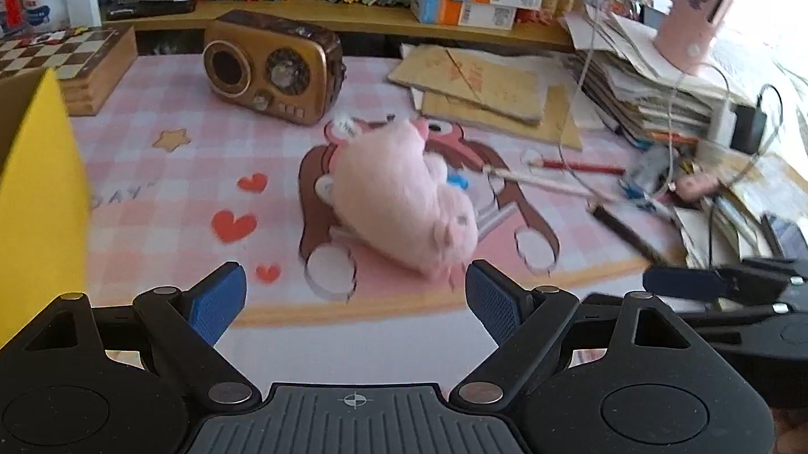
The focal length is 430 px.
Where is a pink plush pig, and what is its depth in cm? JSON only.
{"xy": [392, 194], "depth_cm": 26.4}
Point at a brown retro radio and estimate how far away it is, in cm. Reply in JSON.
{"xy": [268, 64], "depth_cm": 37.8}
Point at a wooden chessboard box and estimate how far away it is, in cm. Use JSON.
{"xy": [90, 59], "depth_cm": 39.1}
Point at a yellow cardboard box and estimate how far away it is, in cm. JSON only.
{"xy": [7, 132], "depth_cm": 23.9}
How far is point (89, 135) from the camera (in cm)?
36.6
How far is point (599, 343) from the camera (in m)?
0.081
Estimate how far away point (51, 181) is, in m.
0.216
